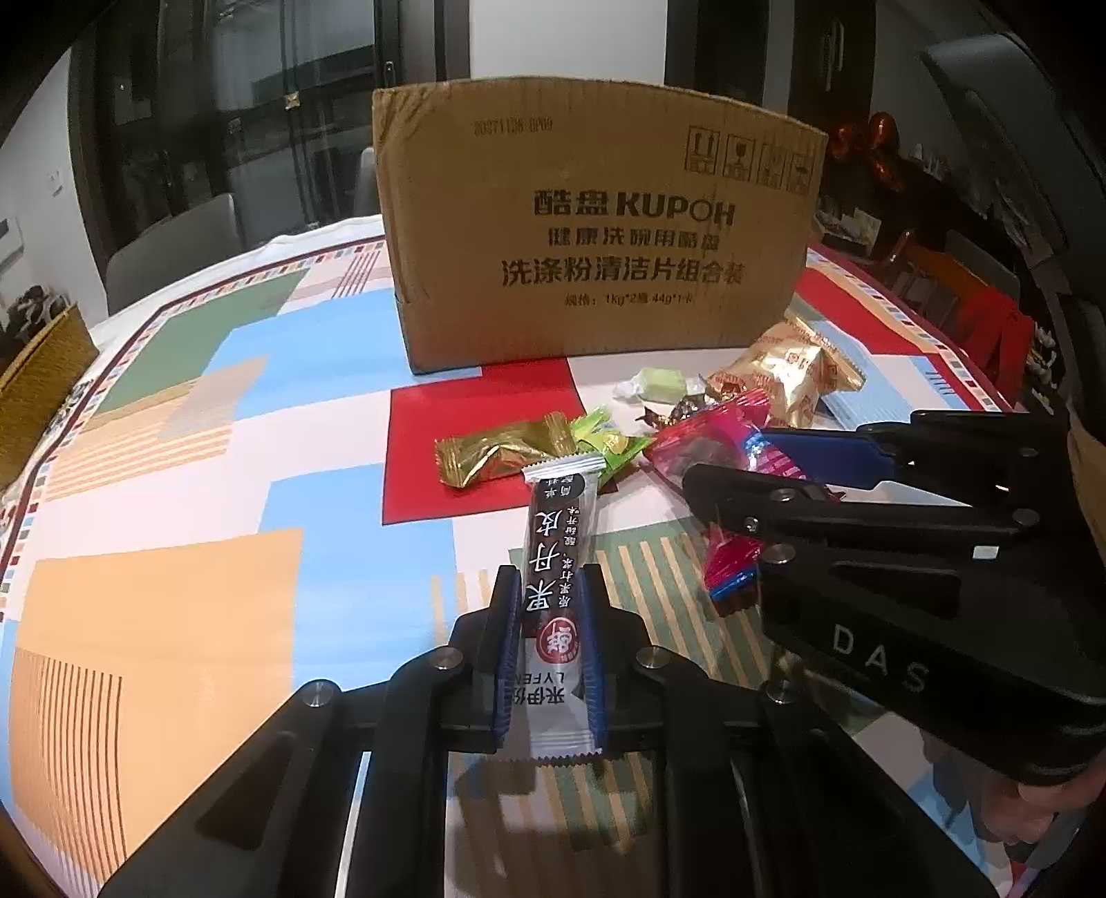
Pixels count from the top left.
The gold-wrapped candy at (x=493, y=453) is approximately 21 mm in width.
The longest side of the gold-wrapped candy at (x=493, y=453) is approximately 59 mm.
As far as I can tell, the gold-wrapped candy at (x=493, y=453) is 172 mm from the camera.
The photo places the cardboard box at (x=558, y=216) at a depth of 167 mm.
